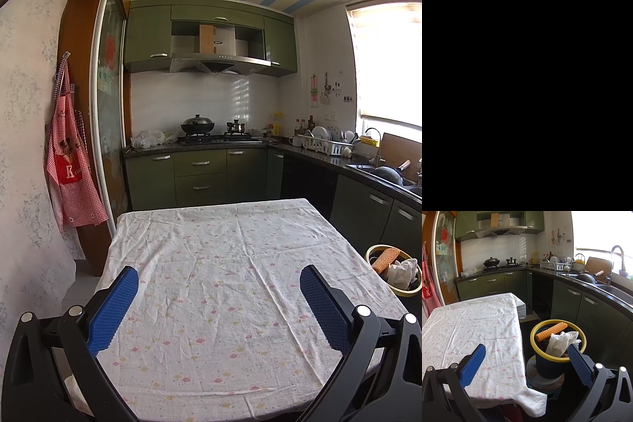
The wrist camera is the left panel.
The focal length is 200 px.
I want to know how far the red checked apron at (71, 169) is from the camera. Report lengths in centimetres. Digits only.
86.0

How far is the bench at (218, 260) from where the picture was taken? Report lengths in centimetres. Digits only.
41.7

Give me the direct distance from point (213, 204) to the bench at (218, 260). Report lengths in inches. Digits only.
56.4

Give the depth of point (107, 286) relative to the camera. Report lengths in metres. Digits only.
0.335

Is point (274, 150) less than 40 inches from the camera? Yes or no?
No.

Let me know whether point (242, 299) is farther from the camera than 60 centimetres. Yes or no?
No.

